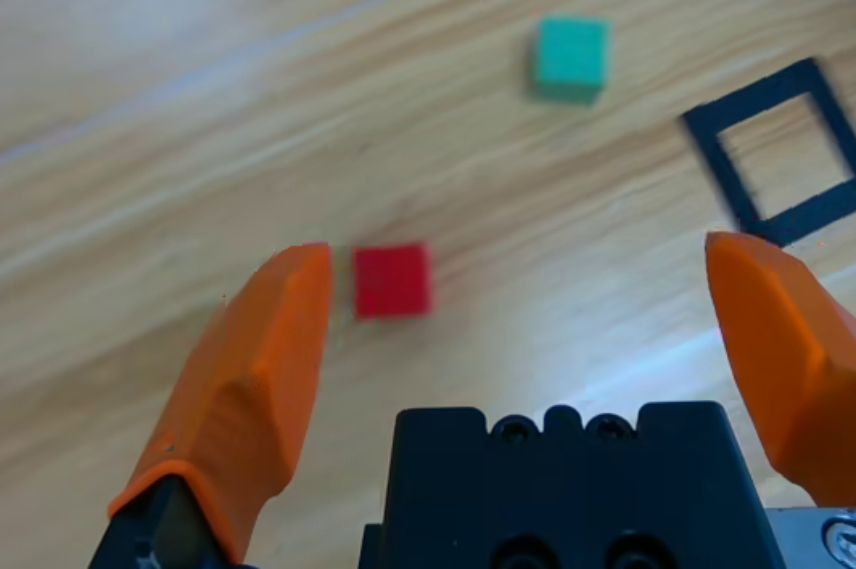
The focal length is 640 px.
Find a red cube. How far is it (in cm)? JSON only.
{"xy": [391, 275], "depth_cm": 36.7}
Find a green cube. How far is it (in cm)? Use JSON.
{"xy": [570, 63], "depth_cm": 36.6}
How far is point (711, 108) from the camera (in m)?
0.404
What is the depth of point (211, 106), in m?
0.406
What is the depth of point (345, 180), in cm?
39.8
